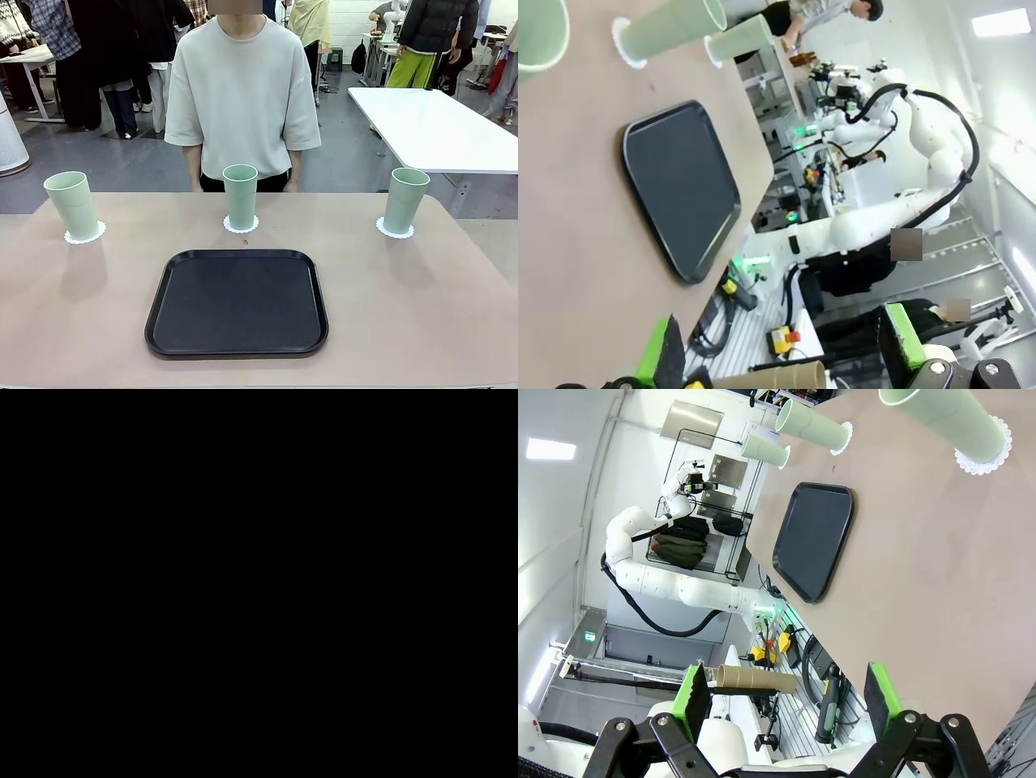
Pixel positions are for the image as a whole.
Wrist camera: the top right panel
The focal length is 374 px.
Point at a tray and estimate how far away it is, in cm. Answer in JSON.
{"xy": [683, 187], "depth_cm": 62.7}
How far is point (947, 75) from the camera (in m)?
4.079
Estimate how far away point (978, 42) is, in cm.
306.2
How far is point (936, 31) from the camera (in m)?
3.939
